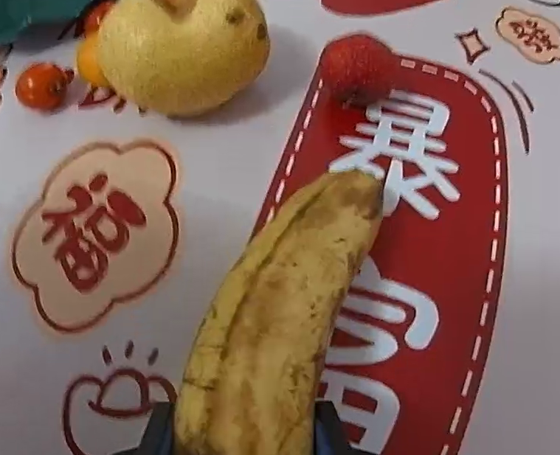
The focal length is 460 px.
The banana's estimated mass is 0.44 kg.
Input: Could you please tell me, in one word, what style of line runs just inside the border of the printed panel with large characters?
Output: Dashed
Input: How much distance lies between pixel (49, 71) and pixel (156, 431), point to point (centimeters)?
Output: distance from pixel (49, 71) to pixel (156, 431) is roughly 19.6 cm
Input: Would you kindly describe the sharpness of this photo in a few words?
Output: Slightly soft and blurry.
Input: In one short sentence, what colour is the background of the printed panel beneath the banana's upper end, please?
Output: The panel's background is red.
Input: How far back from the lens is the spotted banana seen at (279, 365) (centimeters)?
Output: From the lens, the spotted banana seen at (279, 365) is about 9.9 cm away.
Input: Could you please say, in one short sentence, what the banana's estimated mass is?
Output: The banana's estimated mass is 0.44 kg.
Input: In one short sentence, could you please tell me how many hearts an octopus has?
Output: An octopus has three hearts.
